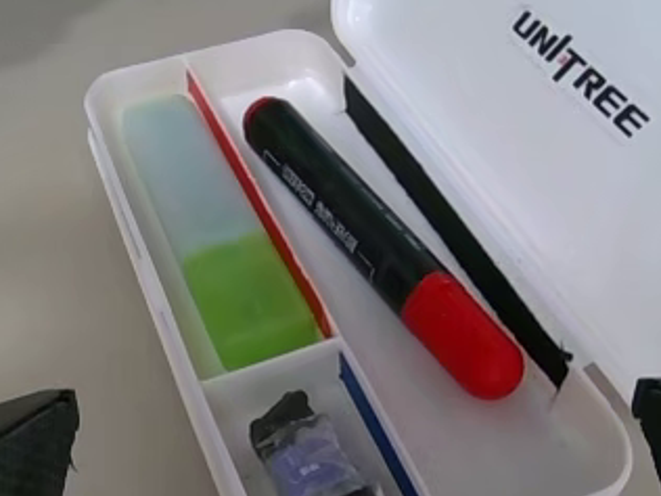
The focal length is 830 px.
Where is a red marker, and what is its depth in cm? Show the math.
Pixel: (385, 252)
Endpoints: (359, 269), (405, 226)
Span in the image = √((405 − 359)² + (269 − 226)²) = 63 px
Real span ≈ 1.7 cm
Depth = focal length × real span / span in the image = 830 × 1.7 / 63 = 22.4 cm
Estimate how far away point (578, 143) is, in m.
0.207
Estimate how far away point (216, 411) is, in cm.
20.3
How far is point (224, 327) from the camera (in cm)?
21.2
